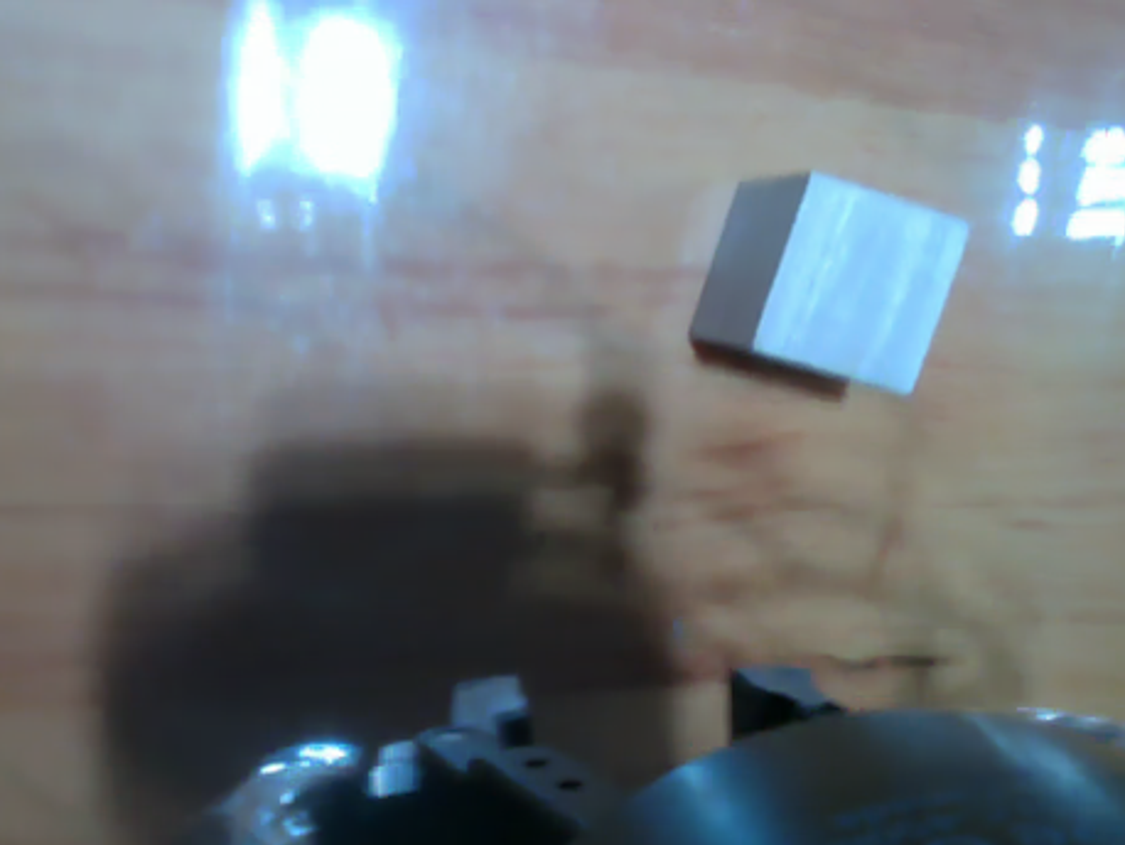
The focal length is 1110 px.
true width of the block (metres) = 0.078
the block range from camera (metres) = 0.365
